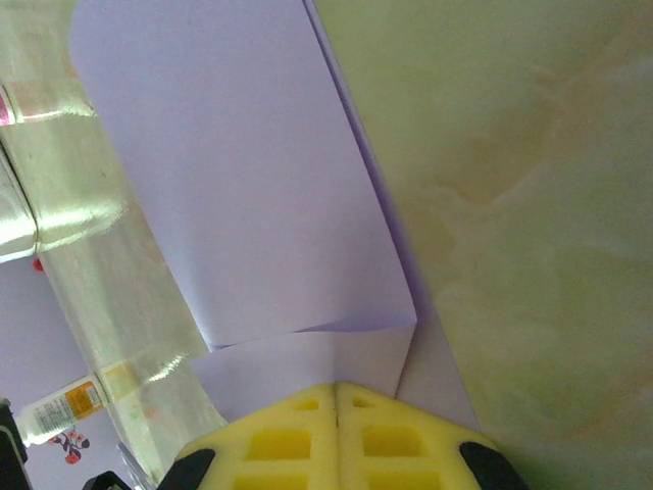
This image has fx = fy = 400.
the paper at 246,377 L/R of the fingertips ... left
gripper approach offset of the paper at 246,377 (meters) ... 0.031
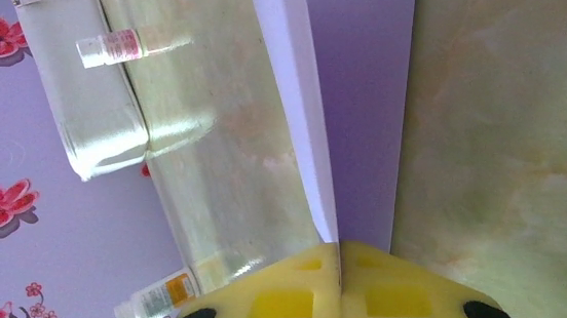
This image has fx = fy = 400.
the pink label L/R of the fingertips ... left
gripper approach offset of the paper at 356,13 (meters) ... 0.023
